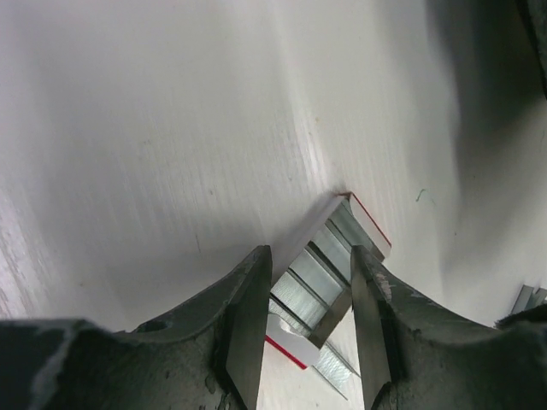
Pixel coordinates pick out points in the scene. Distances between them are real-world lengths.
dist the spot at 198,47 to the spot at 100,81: 3.4 cm.
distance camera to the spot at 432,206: 20.0 cm.
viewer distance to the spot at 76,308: 12.4 cm.
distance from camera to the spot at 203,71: 13.4 cm.
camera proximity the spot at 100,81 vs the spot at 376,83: The spot at 100,81.
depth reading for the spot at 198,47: 13.2 cm.
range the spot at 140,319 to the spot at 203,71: 9.0 cm.
